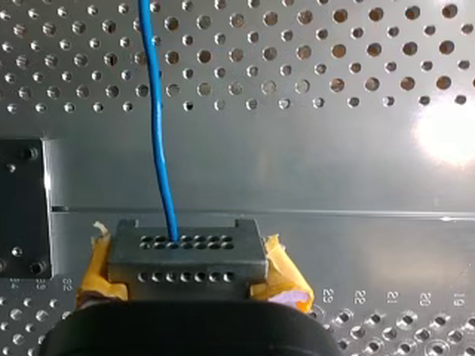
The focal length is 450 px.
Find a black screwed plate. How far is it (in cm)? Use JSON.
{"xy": [12, 208], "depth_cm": 31.2}
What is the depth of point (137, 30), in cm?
28.2
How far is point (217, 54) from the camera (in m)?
0.277
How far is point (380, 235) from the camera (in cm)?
28.3
